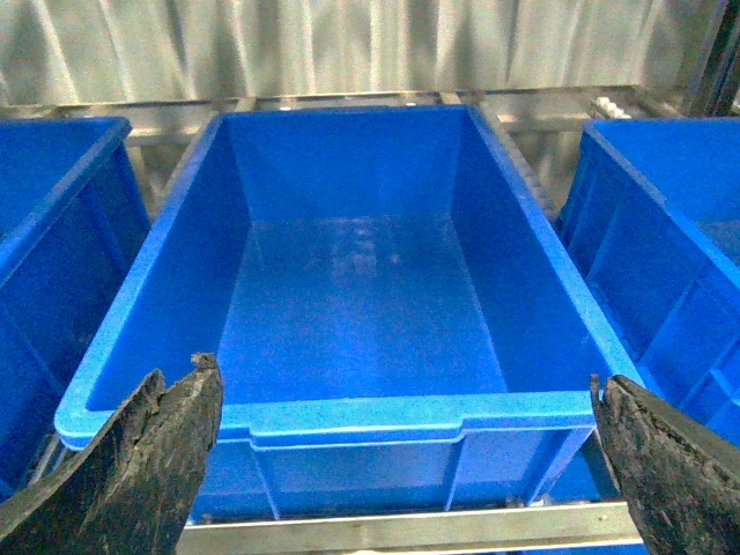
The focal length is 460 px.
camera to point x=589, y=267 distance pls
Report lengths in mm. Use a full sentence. Measured from the camera, point x=589, y=267 is 580 mm away.
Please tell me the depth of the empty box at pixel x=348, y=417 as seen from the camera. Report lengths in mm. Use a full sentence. The empty box at pixel x=348, y=417 lies at roughly 262 mm from the camera.
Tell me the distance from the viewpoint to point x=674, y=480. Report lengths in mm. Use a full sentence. From the viewpoint of this photo, point x=674, y=480 is 77 mm away.
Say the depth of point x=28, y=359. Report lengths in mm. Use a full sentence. The distance between the camera and point x=28, y=359 comes out to 411 mm.
